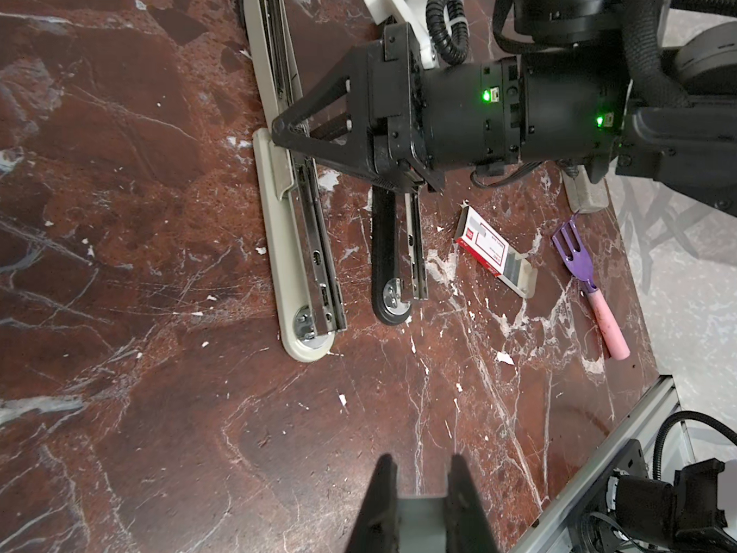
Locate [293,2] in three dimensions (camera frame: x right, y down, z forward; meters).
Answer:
(-0.060, -0.214, 0.314)

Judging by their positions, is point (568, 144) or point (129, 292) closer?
point (568, 144)

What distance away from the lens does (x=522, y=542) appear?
336 mm

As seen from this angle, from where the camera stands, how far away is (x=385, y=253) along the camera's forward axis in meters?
0.306

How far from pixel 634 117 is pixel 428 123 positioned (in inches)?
4.05

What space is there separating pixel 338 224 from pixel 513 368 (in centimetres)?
23.5

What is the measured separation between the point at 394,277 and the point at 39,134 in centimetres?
22.1

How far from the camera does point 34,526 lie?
0.623 ft

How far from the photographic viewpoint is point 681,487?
13.36 inches

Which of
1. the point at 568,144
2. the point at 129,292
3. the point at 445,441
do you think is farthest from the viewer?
the point at 445,441

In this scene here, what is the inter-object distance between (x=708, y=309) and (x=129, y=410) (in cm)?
77.5

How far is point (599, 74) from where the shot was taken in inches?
6.54

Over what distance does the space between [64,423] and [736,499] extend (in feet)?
1.614

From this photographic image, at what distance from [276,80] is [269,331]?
0.163 metres

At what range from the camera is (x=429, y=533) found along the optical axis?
0.083m

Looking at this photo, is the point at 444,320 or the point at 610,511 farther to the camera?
the point at 610,511

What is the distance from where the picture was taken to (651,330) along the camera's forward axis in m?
0.619

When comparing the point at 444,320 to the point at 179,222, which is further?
the point at 444,320

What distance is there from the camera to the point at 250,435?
0.239 meters

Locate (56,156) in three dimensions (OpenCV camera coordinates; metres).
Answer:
(-0.160, -0.059, 0.218)

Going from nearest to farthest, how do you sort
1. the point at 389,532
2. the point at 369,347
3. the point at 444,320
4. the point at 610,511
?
the point at 389,532 < the point at 369,347 < the point at 444,320 < the point at 610,511

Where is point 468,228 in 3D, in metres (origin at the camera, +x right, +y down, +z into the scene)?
(0.105, -0.047, 0.365)

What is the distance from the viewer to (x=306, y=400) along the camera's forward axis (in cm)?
26.0
